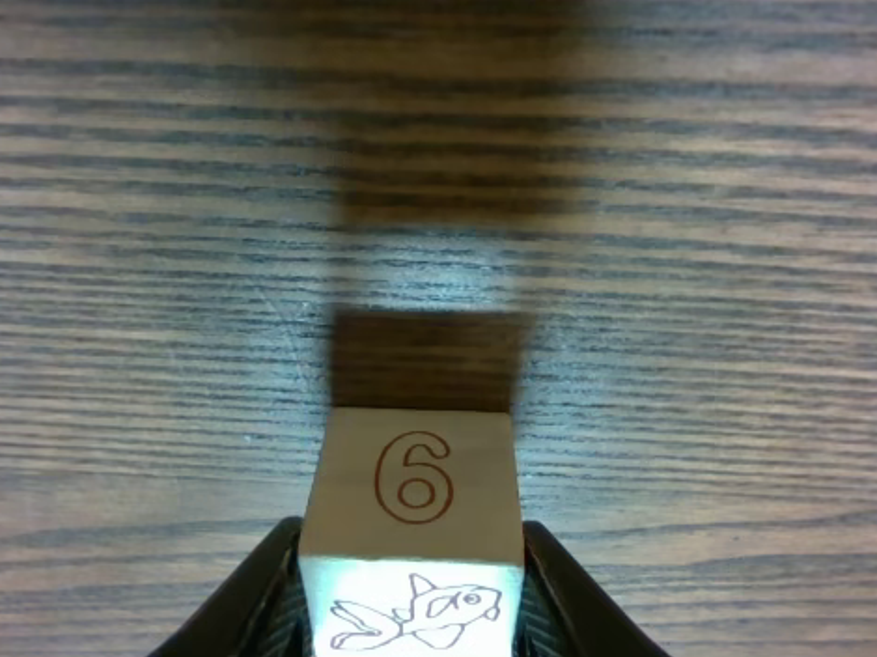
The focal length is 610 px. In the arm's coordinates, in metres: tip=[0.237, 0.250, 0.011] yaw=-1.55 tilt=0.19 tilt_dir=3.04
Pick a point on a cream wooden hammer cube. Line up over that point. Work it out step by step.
Cream wooden hammer cube: pixel (413, 532)
Going straight down, the gripper lands at: (409, 553)
Offset right in the picture ≈ 0.001 m
Offset up in the picture ≈ 0.014 m
Picture right, in the arm's axes = (cos(yaw), sin(yaw)) = (cos(-1.55), sin(-1.55)) = (0.021, -1.000)
Picture up, in the arm's axes = (-sin(yaw), cos(yaw)) = (1.000, 0.021)
Move = offset right × picture right + offset up × picture up = 0.001 × (0.021, -1.000) + 0.014 × (1.000, 0.021) = (0.014, -0.001) m
New position = tip + move = (0.237, 0.250) + (0.014, -0.001) = (0.251, 0.249) m
Distance to move = √(0.014² + (-0.001)²) = 0.014 m
Already lined up (within 0.02 m)? 0.014 < 0.02, so yes
